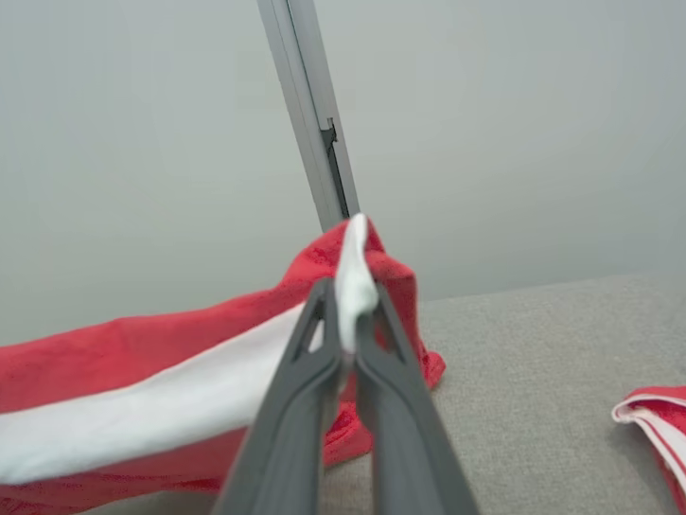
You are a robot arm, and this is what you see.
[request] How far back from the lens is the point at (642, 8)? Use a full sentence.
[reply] The point at (642, 8) sits 519 mm from the camera.
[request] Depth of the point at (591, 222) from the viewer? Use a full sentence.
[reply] The z-distance from the camera to the point at (591, 222) is 651 mm.
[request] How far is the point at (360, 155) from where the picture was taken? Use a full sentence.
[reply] The z-distance from the camera to the point at (360, 155) is 652 mm.
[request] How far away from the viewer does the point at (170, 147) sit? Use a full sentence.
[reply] Relative to the camera, the point at (170, 147) sits at a depth of 680 mm.
